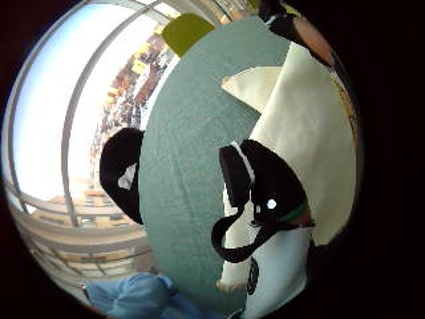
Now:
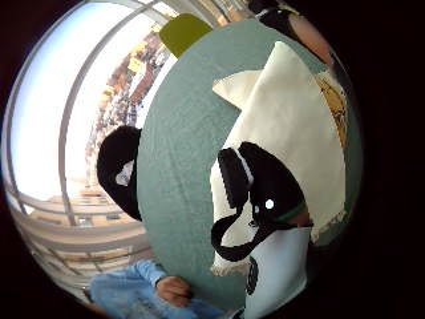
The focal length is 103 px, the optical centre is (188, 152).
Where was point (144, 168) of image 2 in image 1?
[146, 171]
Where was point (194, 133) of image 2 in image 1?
[201, 136]
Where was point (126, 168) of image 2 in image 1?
[129, 171]
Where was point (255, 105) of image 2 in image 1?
[278, 105]
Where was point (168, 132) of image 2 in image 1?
[172, 134]
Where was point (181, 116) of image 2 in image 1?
[186, 117]
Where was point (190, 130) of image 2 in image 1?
[197, 133]
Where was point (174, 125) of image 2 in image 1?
[179, 127]
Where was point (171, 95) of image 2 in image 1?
[176, 94]
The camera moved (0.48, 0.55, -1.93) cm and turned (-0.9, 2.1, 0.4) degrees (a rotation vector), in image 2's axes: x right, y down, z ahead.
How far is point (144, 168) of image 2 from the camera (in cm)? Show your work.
In image 1: (146, 171)
Lens distortion: small
With the camera's turn undone = (146, 171) rotated by (0.9, -2.1, -0.4) degrees = (142, 170)
Shift in x = 142 − 144 = -2 px, too small to triangulate
Depth ≈ 30.1 cm
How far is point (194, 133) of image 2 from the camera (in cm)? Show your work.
In image 1: (201, 136)
Lens distortion: small
With the camera's turn undone = (201, 136) rotated by (0.9, -2.1, -0.4) degrees = (197, 134)
Shift in x = 197 − 194 = 3 px, too small to triangulate
Depth ≈ 20.0 cm
